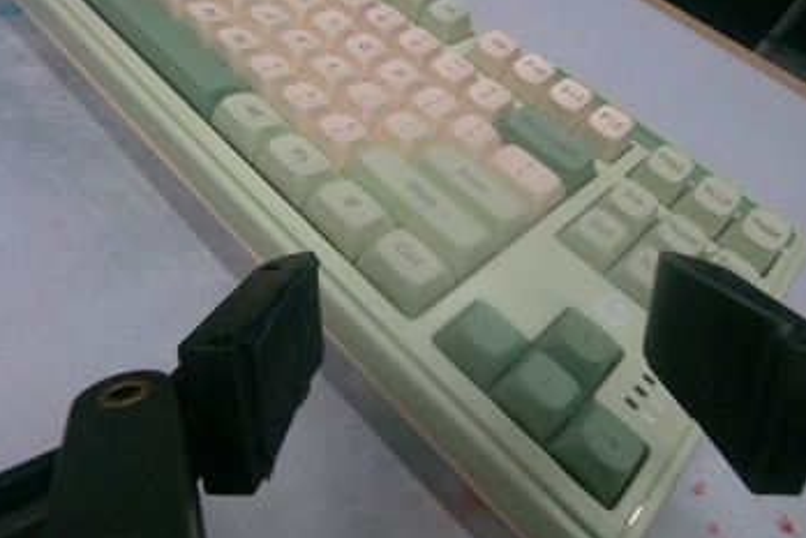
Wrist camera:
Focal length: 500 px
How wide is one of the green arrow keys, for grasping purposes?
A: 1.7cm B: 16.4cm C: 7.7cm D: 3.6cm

A

